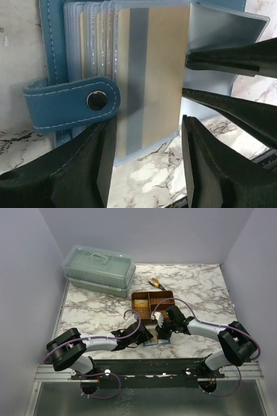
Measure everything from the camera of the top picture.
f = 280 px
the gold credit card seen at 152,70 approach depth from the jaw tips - 2.9 cm.
